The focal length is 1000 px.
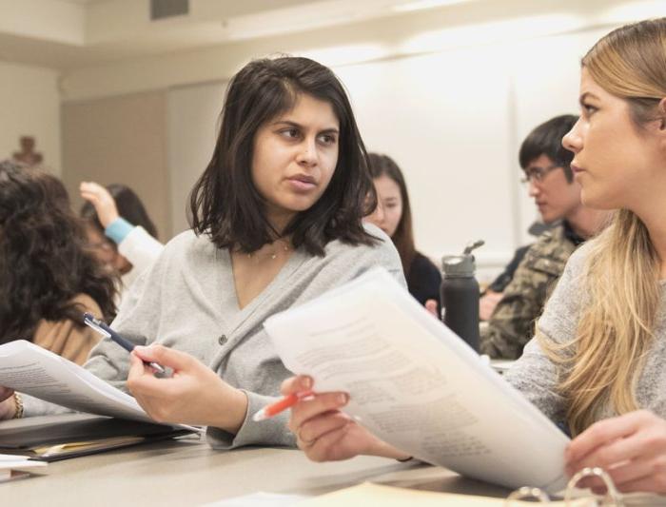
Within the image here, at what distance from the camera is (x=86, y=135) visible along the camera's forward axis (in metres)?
9.05

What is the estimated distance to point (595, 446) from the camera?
1026 mm

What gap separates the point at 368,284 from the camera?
899 millimetres

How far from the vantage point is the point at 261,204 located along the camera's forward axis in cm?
200

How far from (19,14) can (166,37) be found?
1.11m

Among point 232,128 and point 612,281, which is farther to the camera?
point 232,128

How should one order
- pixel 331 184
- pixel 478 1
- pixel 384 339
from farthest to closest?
pixel 478 1
pixel 331 184
pixel 384 339

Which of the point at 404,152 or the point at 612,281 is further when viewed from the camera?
the point at 404,152

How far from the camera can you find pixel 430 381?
98 centimetres

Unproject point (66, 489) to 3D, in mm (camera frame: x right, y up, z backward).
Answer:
(-349, -308, -1300)

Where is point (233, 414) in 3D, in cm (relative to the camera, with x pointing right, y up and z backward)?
(-15, -25, -153)

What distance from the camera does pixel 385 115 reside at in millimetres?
7246

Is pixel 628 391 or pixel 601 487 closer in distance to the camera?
pixel 601 487

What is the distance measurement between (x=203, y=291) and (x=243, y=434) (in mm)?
419

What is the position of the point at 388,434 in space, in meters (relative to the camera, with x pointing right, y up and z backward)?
(0.06, -0.21, -1.16)

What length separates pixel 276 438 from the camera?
5.26ft

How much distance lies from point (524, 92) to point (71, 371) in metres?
5.43

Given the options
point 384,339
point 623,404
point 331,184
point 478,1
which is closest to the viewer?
point 384,339

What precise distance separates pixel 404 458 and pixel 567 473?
0.30m

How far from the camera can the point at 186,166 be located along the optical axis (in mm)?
8359

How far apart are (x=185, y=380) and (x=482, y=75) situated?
565 centimetres

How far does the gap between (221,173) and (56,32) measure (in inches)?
248

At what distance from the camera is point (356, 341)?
3.16ft
